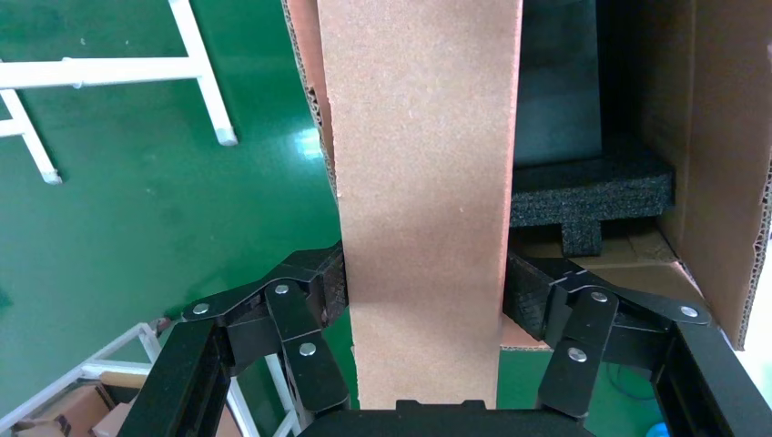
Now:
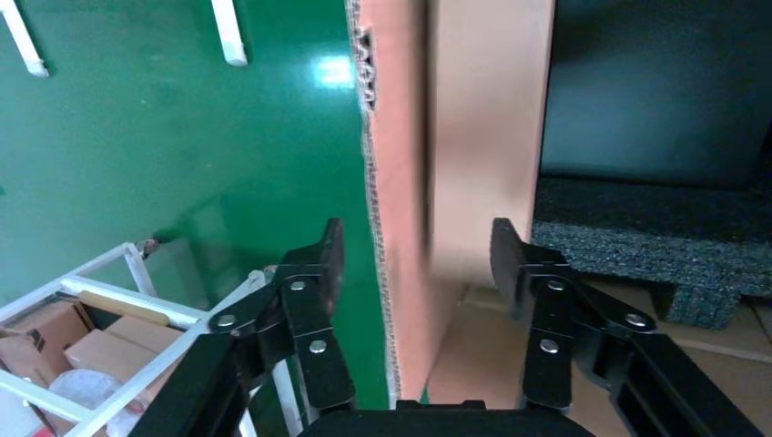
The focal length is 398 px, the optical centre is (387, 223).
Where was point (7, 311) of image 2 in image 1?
[32, 403]
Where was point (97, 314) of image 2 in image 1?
[119, 393]
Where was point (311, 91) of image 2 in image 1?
[295, 156]
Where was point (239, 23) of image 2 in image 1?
[227, 110]
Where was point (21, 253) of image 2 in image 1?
[33, 358]
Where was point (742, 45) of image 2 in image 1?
[567, 66]
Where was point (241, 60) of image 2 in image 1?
[232, 140]
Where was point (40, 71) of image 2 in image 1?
[54, 179]
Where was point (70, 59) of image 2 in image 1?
[81, 164]
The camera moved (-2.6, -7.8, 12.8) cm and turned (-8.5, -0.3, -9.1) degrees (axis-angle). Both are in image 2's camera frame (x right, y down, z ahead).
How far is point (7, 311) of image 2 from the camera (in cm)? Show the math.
In image 1: (32, 403)
Lens distortion: small
Corrected for the turn = (32, 403) rotated by (8.5, 0.3, 9.1) degrees = (33, 281)
Disparity in y = 281 - 311 = -30 px
Pixels from centre = 281 - 223 = 58 px
Depth = (focal length * move down - pixels from centre * move ahead) / disparity = (398 * (-7.8) - 58 * 12.8) / (-30) = (-3104.4 - 742.4) / (-30) = -3846.8 / (-30) = 128.2 cm
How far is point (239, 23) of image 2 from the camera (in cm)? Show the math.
In image 1: (227, 110)
Lens distortion: small
Corrected for the turn = (227, 110) rotated by (8.5, 0.3, 9.1) degrees = (246, 18)
Disparity in x = 246 - 239 = 7 px, too small to triangulate
Depth by eye ~ 113.0 cm
